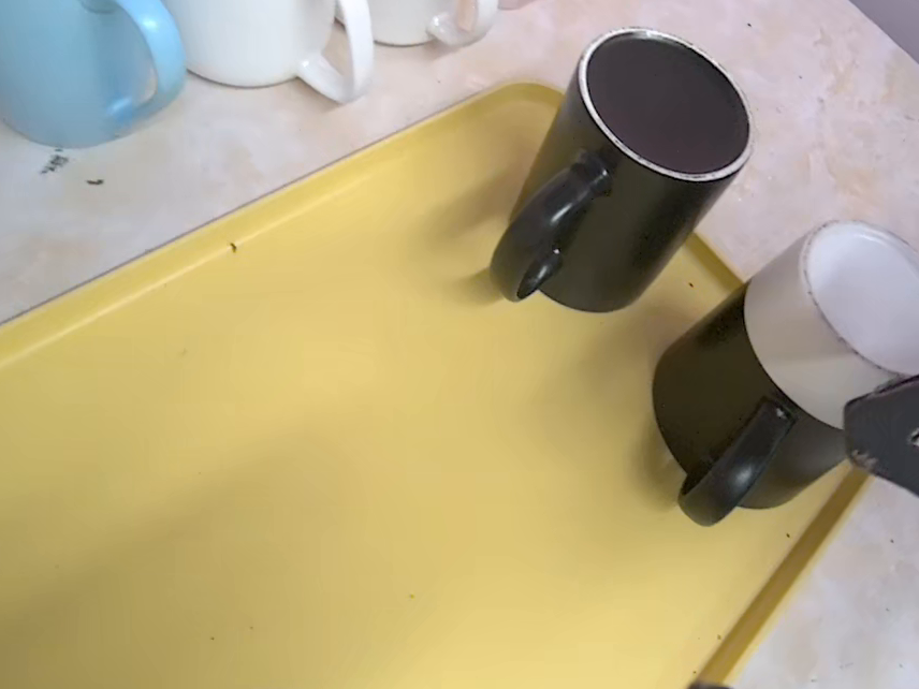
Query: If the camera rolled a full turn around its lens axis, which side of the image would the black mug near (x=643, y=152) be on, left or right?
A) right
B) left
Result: A
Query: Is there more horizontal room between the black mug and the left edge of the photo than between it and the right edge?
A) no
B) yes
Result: B
